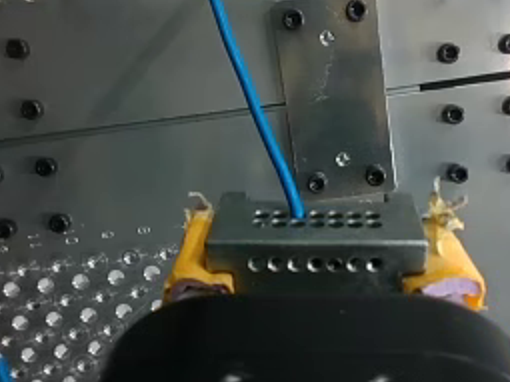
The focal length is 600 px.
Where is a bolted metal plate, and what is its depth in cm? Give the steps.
Position in the image: (329, 47)
Opposite edges: (287, 102), (384, 89)
Apparent size = sqrt((384 - 287)^2 + (102 - 89)^2) = 98 px
True size ≈ 4.9 cm
Distance = focal length * true size / apparent size = 600 * 4.9 / 98 = 30.0 cm
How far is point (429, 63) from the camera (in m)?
0.300
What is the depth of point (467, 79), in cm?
30.2
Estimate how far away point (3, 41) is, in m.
0.304
